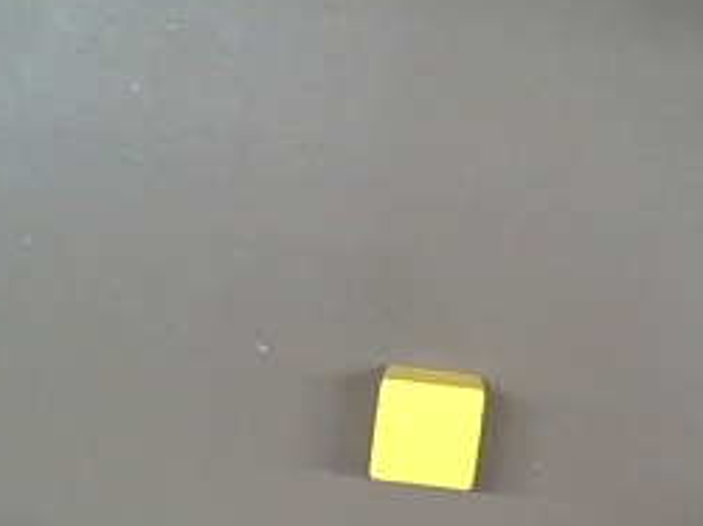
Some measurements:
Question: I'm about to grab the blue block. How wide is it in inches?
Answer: blue block not found

Question: What's the range from the camera to the block in inches?
Answer: 20.3

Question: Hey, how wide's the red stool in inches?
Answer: not in this picture

